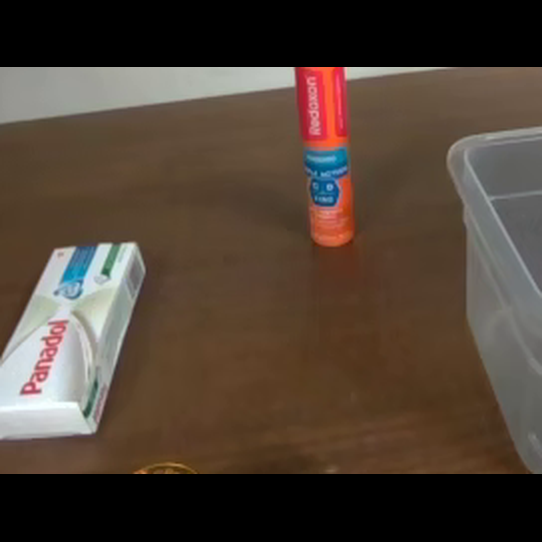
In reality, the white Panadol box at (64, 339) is 5.5 cm wide.
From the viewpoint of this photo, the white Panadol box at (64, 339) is 32.2 cm away.
